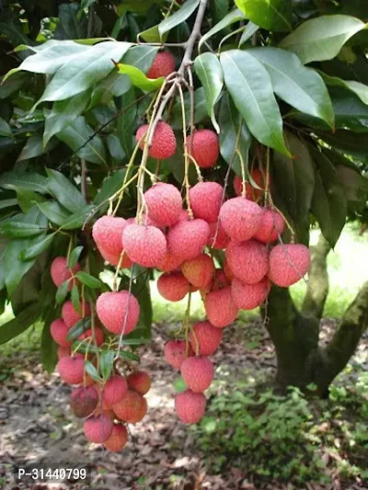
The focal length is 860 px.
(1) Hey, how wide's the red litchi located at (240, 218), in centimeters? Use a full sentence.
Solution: A grasp on the red litchi located at (240, 218) requires a jaw opening of about 3.4 cm.
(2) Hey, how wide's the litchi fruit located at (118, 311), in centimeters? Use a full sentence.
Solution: A grasp on the litchi fruit located at (118, 311) requires a jaw opening of about 3.5 cm.
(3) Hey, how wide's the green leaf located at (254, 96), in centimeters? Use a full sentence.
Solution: A grasp on the green leaf located at (254, 96) requires a jaw opening of about 3.1 cm.
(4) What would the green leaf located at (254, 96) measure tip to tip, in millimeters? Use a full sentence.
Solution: The length of the green leaf located at (254, 96) is about 90 mm.
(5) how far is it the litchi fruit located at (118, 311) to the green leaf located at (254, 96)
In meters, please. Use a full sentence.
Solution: From the litchi fruit located at (118, 311) to the green leaf located at (254, 96) it is 0.209 m.
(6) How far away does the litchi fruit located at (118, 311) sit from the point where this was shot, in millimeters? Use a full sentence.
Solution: The distance between the lens and the litchi fruit located at (118, 311) is 717 mm.
